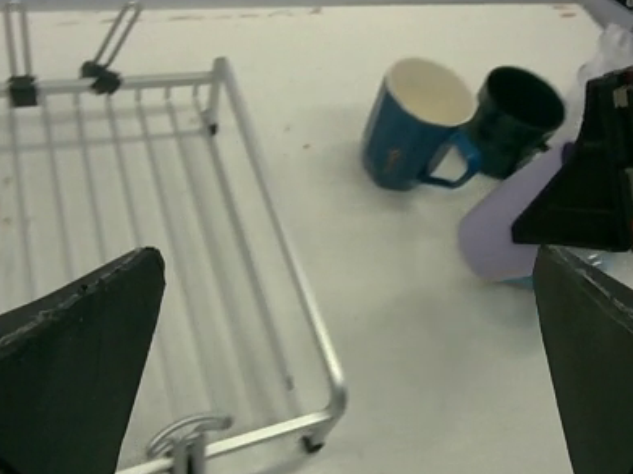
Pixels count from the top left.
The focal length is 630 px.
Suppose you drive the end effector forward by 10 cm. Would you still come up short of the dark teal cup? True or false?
True.
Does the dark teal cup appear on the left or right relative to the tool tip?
Right.
